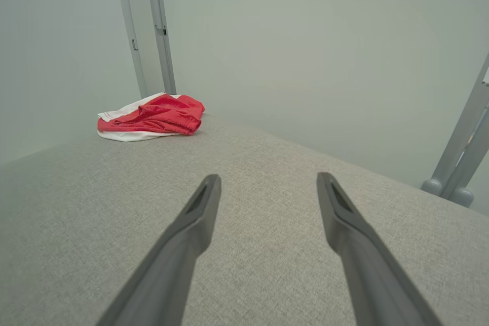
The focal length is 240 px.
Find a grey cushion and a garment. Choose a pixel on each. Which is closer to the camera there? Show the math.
Grey cushion: at (56, 222), depth ≈ 25.3 cm
Garment: at (164, 114), depth ≈ 42.0 cm
Depths: 25.3 < 42.0
Closer: grey cushion
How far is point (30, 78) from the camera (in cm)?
66.8
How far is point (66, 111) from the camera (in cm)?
76.4
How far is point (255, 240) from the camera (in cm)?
23.0
